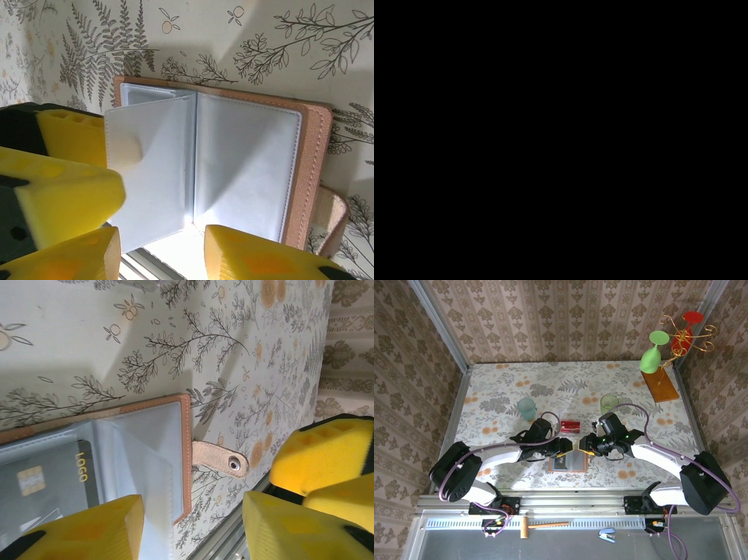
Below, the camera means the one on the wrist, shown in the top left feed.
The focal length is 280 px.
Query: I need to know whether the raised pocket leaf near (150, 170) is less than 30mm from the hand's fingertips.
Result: No.
